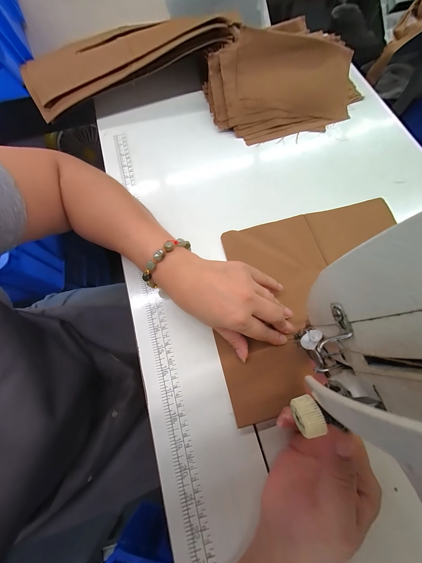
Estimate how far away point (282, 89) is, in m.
0.33
